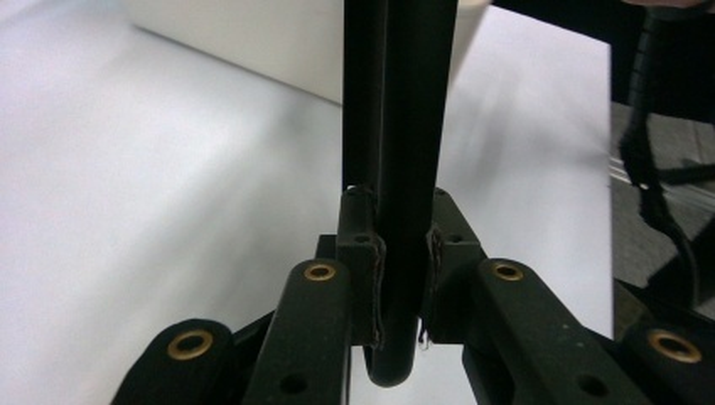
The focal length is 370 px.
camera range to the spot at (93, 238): 19 centimetres.
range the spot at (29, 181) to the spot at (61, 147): 3 centimetres.
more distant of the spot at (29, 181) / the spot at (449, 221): The spot at (29, 181).
